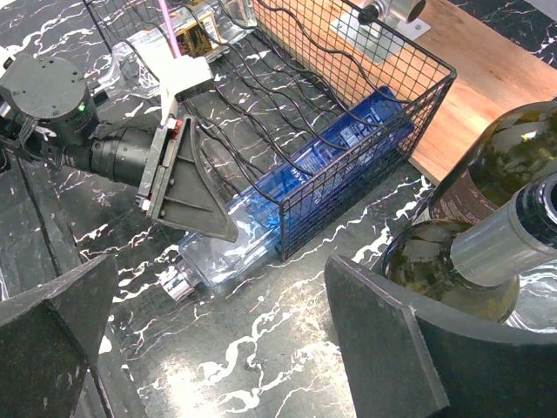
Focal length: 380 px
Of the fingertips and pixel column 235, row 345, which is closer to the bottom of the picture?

pixel column 235, row 345

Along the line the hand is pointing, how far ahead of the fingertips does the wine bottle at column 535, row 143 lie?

around 10 centimeters

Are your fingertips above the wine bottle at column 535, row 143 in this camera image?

no

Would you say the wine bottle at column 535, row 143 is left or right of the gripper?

right

